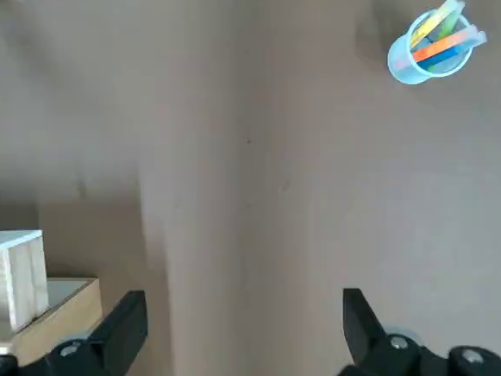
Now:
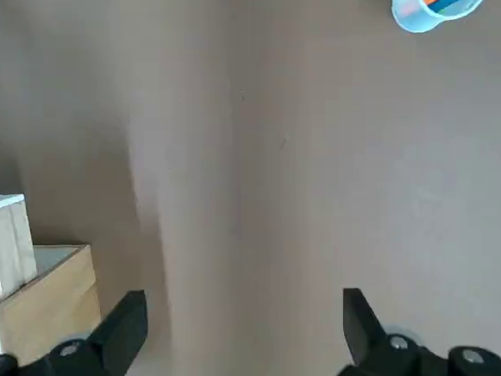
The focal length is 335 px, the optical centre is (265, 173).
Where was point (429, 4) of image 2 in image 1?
[419, 62]
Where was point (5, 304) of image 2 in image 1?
[18, 337]
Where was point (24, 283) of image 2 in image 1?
[36, 316]
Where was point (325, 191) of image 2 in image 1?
[326, 230]
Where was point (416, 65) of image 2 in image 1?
[411, 114]
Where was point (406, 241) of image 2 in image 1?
[405, 280]
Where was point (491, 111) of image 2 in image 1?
[484, 156]
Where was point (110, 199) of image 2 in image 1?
[121, 234]
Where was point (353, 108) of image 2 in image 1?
[352, 152]
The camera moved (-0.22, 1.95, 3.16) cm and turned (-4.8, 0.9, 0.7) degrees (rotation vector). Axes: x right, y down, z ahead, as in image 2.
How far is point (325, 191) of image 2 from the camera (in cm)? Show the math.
Match in image 1: (326, 230)
Lens distortion: small
Without the rotation = (326, 230) rotated by (4.8, -0.9, -0.7) degrees = (320, 201)
Disparity in y = 201 - 191 = 10 px
Pixels from centre = 201 - 173 = 28 px
Depth = (focal length × move down - pixels from centre × move ahead) / disparity = (335 × 1.95 - 28 × 3.16) / 10 = (653.25 - 88.48) / 10 = 564.77 / 10 = 56.5 cm
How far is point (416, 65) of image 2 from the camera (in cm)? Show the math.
Match in image 1: (411, 114)
Lens distortion: small
Without the rotation = (411, 114) rotated by (4.8, -0.9, -0.7) degrees = (407, 83)
Disparity in y = 83 - 65 = 18 px
Pixels from centre = 83 - 173 = -90 px
Depth = (focal length × move down - pixels from centre × move ahead) / disparity = (335 × 1.95 - (-90) × 3.16) / 18 = (653.25 - (-284.4)) / 18 = 937.65 / 18 = 52.1 cm
